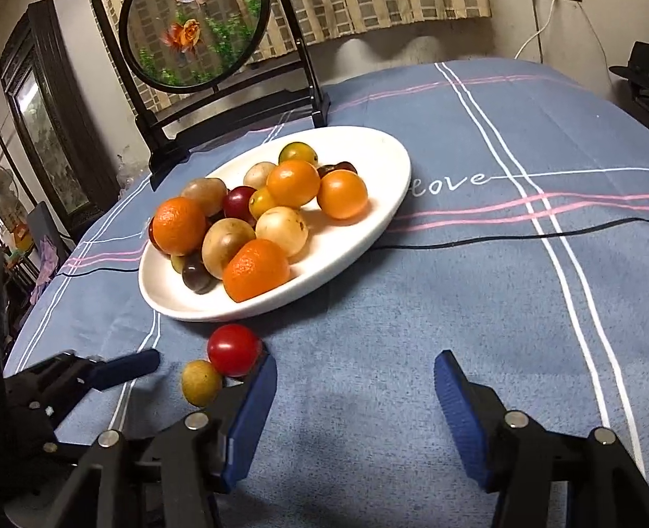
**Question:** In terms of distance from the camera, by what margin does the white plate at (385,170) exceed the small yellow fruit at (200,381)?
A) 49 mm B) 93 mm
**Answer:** B

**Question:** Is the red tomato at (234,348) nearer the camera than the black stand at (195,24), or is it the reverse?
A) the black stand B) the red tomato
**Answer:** B

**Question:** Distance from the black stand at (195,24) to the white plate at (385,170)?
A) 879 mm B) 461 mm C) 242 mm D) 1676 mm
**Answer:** B

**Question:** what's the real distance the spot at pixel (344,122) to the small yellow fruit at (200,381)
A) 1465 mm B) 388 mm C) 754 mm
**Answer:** B

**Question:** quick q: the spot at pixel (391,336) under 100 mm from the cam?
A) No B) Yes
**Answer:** A

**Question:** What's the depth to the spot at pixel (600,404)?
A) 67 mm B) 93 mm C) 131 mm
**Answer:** B

